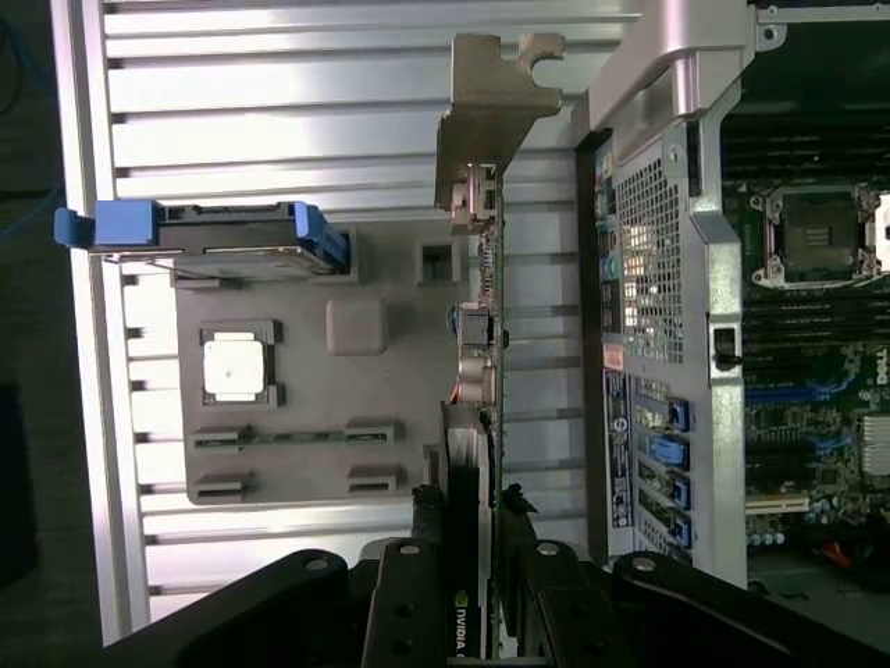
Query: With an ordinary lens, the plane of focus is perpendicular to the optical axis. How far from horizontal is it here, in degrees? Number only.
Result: 2
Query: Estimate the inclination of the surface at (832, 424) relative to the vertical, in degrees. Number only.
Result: 89
